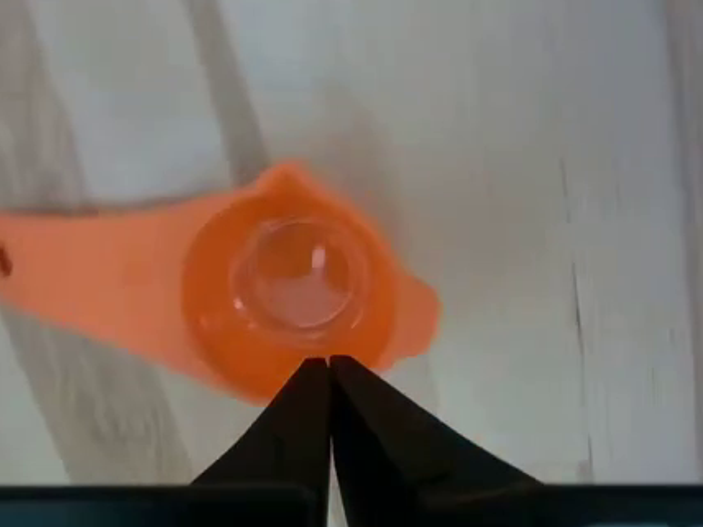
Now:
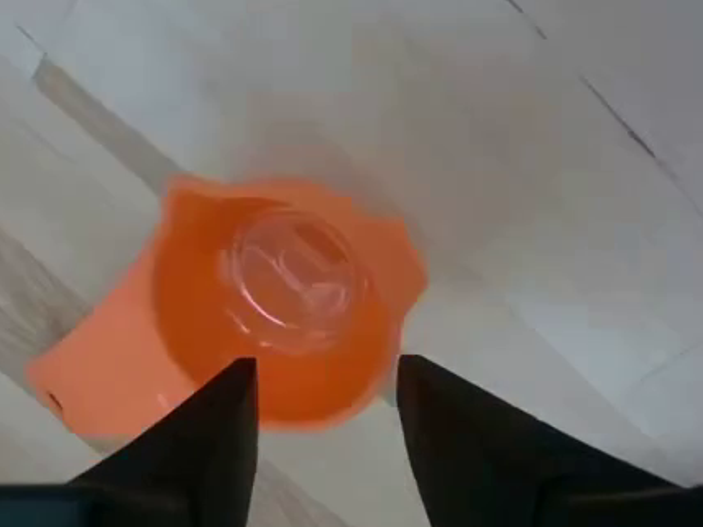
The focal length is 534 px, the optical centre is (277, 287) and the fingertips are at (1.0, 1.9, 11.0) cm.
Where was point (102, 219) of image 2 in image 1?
[161, 132]
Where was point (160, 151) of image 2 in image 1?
[255, 118]
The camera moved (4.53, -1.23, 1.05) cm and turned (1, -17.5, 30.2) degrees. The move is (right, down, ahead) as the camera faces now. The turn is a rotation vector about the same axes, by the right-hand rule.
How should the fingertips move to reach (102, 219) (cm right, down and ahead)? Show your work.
In image 1: (161, 132)
Lens distortion: small
With the camera's turn undone = (161, 132) rotated by (-1, 17.5, -30.2) degrees = (262, 182)
Parallax in x = 262 − 102 = 160 px
Pixels from centre = 262 − 277 = -15 px
Depth = (focal length × move right − pixels from centre × move ahead) ÷ parallax = (534 × 4.53 − (-15) × 1.05) ÷ 160 = (2419.02 − (-15.75)) ÷ 160 = 2434.77 ÷ 160 = 15.2 cm
Right of the camera = (x − centre x) × depth ÷ focal length = (102 − 277) × 15.2 ÷ 534 = -5.0 cm
Down from the camera = (y − centre y) × depth ÷ focal length = (219 − 287) × 15.2 ÷ 534 = -1.9 cm
Offset = (right, down, depth) − fingertips = (-5.0, -1.9, 15.2) − (1.0, 1.9, 11.0) = (-6.0, -3.8, 4.2) cm
If I closed now, would that point be between the fingertips? no
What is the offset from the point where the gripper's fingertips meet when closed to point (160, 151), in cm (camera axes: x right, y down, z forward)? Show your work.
In image 1: (255, 118)
Lens distortion: small
With the camera's turn undone = (255, 118) rotated by (-1, 17.5, -30.2) degrees = (332, 118)
Parallax in x = 332 − 160 = 172 px
Pixels from centre = 332 − 277 = 55 px
Depth = (focal length × move right − pixels from centre × move ahead) ÷ parallax = (534 × 4.53 − 55 × 1.05) ÷ 172 = (2419.02 − 57.75) ÷ 172 = 2361.27 ÷ 172 = 13.7 cm
Right of the camera = (x − centre x) × depth ÷ focal length = (160 − 277) × 13.7 ÷ 534 = -3.0 cm
Down from the camera = (y − centre y) × depth ÷ focal length = (151 − 287) × 13.7 ÷ 534 = -3.5 cm
Offset = (right, down, depth) − fingertips = (-3.0, -3.5, 13.7) − (1.0, 1.9, 11.0) = (-4.0, -5.4, 2.7) cm
If I closed now, would that point be between the fingertips? no
